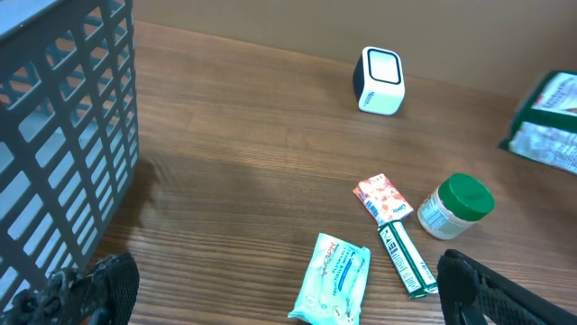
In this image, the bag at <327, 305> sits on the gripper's right.
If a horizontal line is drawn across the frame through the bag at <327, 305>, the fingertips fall above it.
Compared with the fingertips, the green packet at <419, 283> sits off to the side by 6.2 inches to the right.
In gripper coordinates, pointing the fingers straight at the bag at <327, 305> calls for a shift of 1.6 inches to the right and 7.8 inches down.
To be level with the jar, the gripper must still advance 9.6 inches.
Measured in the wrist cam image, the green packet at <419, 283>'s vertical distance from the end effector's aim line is 8.4 inches down.
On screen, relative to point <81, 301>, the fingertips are higher.
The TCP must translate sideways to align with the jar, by 8.6 inches to the right.
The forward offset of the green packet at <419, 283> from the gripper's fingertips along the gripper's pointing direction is 7.2 inches.
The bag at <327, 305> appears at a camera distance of 12.1 inches.
